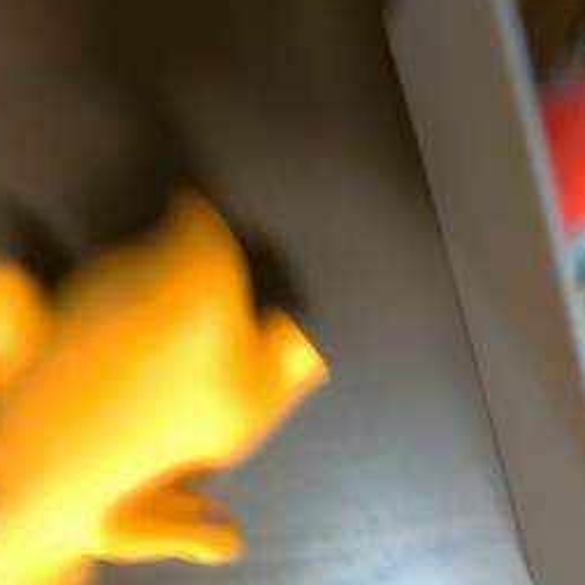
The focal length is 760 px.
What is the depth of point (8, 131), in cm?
23.4
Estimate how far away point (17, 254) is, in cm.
23.9
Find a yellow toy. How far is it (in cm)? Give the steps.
Position in the image: (133, 374)
Opposite edges: (12, 263), (122, 561)
Size in pixels = √((122 - 12)² + (561 - 263)²) = 318 px
Actual size ≈ 8.2 cm
Depth = focal length · actual size / size in pixels = 760 · 8.2 / 318 = 19.6 cm
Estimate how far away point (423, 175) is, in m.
0.229
